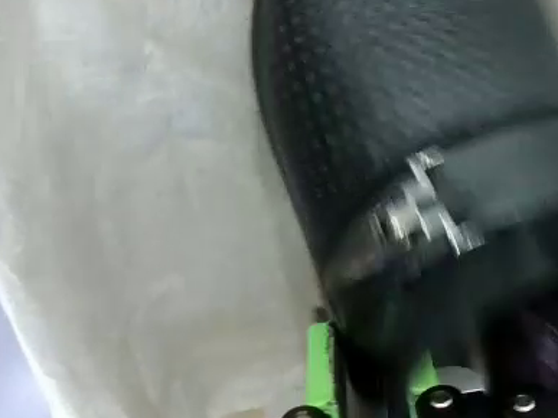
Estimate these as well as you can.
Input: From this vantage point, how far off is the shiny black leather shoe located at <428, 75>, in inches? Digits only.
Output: 4.7
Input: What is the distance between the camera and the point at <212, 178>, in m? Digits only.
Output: 0.233
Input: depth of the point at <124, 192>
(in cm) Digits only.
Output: 21.3
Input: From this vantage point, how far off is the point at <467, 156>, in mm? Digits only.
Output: 114
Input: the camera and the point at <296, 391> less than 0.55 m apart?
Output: Yes.
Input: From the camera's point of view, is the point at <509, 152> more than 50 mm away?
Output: Yes.
